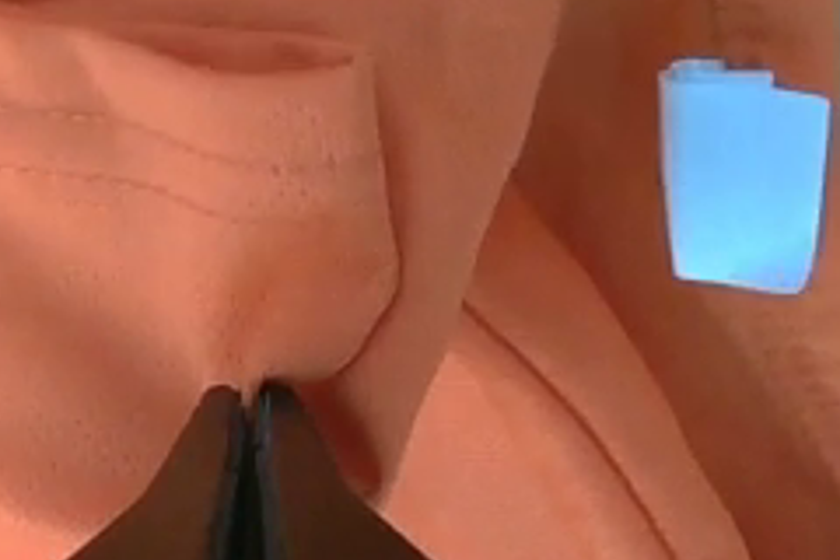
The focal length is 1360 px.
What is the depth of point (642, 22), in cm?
15.6
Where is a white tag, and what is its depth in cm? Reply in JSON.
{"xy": [743, 176], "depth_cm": 15.6}
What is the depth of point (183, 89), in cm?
15.5
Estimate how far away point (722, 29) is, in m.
0.153
